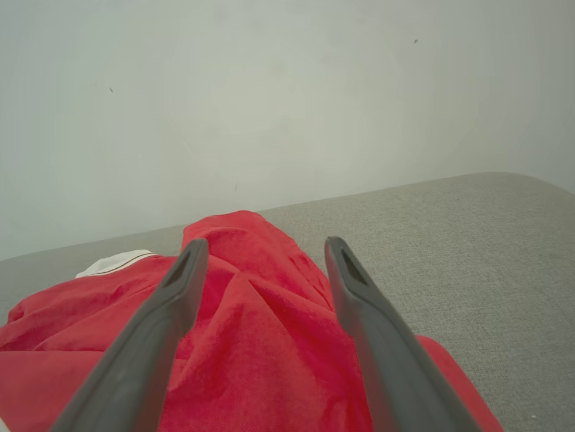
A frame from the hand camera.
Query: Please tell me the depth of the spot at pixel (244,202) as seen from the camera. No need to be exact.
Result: approx. 26 in
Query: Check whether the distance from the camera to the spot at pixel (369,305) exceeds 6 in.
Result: no
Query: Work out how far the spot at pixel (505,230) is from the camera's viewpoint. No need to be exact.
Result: approx. 12 in
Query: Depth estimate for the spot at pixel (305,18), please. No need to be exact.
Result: approx. 21 in
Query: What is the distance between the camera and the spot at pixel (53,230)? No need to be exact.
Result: approx. 28 in
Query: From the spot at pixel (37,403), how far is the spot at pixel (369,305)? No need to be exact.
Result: approx. 10 in
